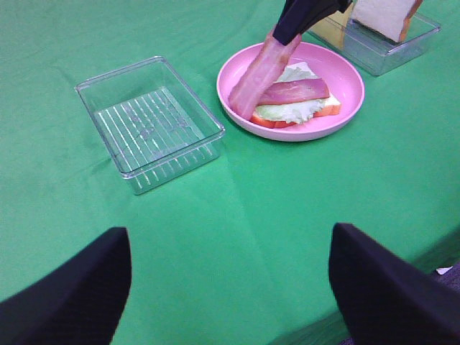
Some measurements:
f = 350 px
How much farther forward along the gripper's pointing direction is the green cloth seen at [231, 238] than the fingertips?
A. 11.1 centimeters B. 23.3 centimeters
B. 23.3 centimeters
Given the gripper's current pointing direction, how far ahead of the fingertips is the bacon strip seen at [269, 65]?
A. 16.9 centimeters B. 36.2 centimeters C. 7.9 centimeters
B. 36.2 centimeters
how much to nudge the hand left or right for the bacon strip seen at [269, 65]
A. 5.7 centimeters right B. 5.7 centimeters left
A. 5.7 centimeters right
Which way, and how far, should the hand shift sideways to be centered on the green cloth seen at [231, 238] in centimetres?
0.6 centimeters right
